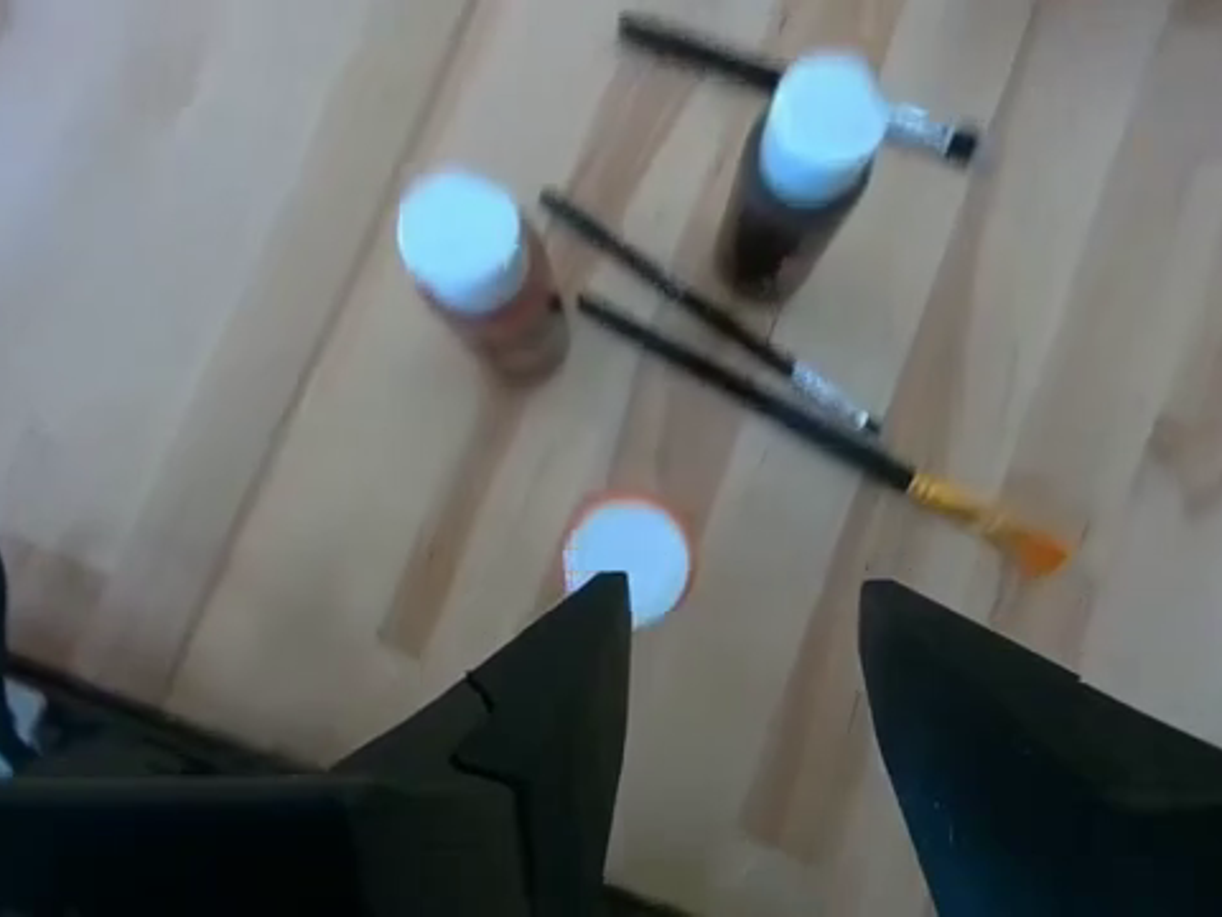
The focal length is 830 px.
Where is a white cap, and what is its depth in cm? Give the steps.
Pixel: (456, 233)
Edge pixels: (449, 169), (473, 314)
Span in pixels = √((473 − 449)² + (314 − 169)²) = 147 px
Physical span ≈ 3.2 cm
Depth = focal length × physical span ÷ span in pixels = 830 × 3.2 ÷ 147 = 18.1 cm
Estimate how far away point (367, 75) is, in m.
0.281
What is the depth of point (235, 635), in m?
0.266
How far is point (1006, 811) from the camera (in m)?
0.069
